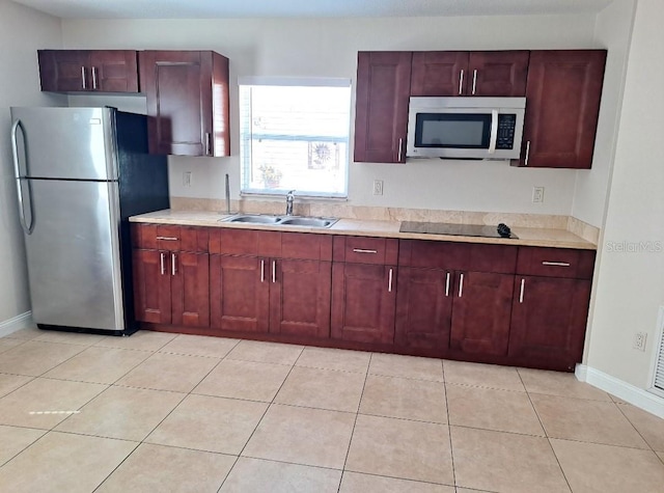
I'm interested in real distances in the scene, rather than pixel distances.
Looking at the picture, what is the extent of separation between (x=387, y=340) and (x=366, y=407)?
2.42 feet

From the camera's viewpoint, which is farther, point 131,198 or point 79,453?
point 131,198

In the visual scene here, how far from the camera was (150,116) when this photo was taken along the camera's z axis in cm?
352

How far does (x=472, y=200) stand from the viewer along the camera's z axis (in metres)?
3.55

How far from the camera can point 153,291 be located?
11.6 ft

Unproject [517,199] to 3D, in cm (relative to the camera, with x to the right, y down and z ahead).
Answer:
(139, -35, 349)

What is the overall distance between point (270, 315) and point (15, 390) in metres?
1.59

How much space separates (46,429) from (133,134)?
6.70ft

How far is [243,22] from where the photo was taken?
3619 mm

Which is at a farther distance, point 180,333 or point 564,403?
point 180,333

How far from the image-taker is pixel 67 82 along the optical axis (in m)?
3.58

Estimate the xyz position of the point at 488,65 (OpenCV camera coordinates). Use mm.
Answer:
(1031, -1192, 3074)

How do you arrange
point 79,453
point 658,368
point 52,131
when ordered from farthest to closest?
point 52,131 → point 658,368 → point 79,453

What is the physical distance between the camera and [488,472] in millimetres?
2102

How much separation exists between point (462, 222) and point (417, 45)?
1358 millimetres

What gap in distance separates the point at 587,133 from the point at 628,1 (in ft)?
2.50

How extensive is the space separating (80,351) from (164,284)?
2.34 ft

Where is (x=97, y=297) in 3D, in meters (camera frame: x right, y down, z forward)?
(-1.74, 0.38, 3.44)

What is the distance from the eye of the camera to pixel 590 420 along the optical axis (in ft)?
8.36

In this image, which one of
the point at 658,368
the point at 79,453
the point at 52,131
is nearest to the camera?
the point at 79,453

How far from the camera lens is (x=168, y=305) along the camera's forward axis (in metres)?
3.55

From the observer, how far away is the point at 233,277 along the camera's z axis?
135 inches

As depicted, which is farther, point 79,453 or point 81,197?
point 81,197
